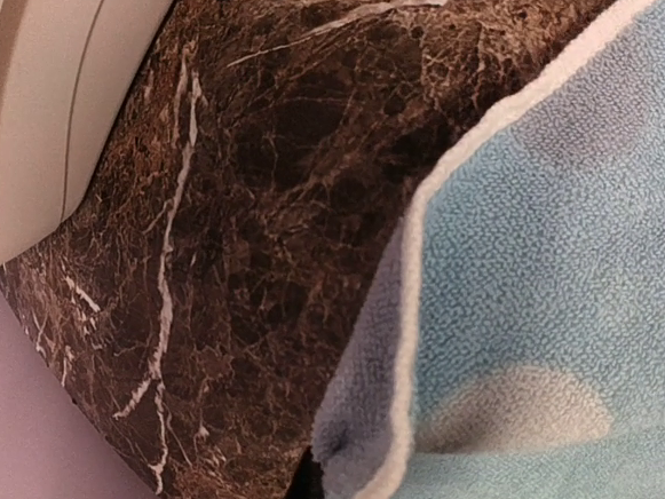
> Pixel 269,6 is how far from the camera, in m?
0.108 meters
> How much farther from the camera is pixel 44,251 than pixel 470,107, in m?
0.119 meters
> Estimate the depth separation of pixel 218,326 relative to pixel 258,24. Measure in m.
0.040 meters
